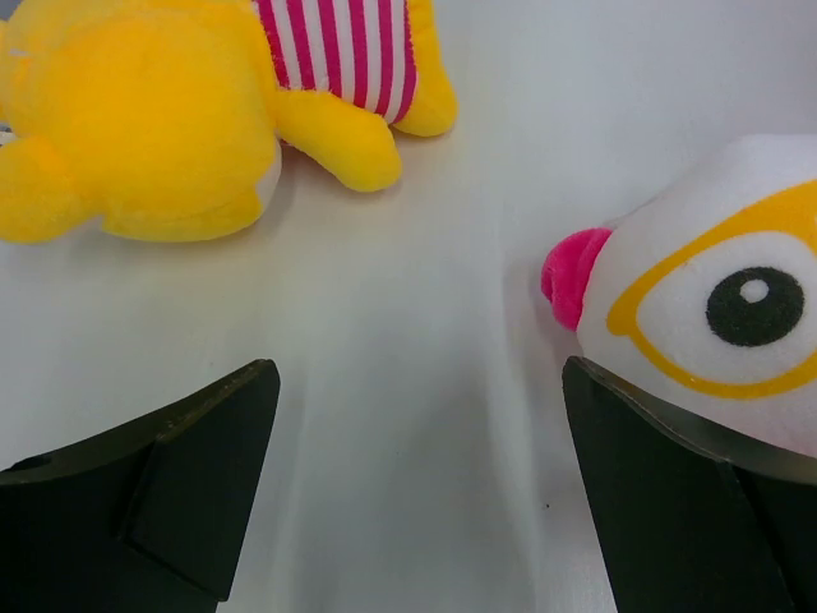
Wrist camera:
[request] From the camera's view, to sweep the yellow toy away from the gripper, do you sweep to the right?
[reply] No
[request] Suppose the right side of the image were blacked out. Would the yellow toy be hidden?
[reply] No
